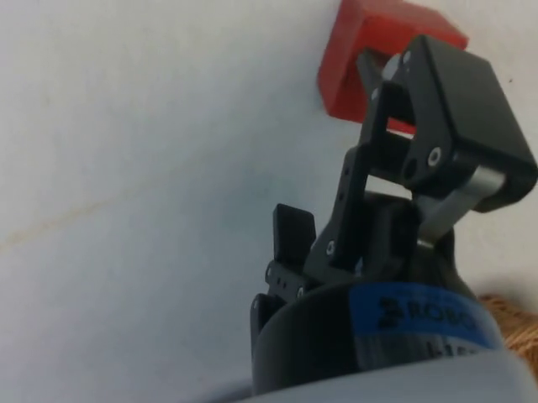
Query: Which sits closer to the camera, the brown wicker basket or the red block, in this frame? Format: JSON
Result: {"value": "red block"}
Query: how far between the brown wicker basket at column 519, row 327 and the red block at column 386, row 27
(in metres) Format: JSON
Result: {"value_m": 0.214}
